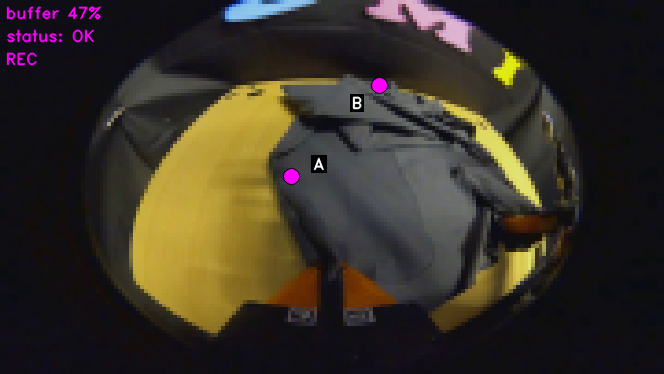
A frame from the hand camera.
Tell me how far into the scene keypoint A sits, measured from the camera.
0.215 m
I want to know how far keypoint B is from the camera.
0.398 m
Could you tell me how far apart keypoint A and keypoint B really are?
0.443 m
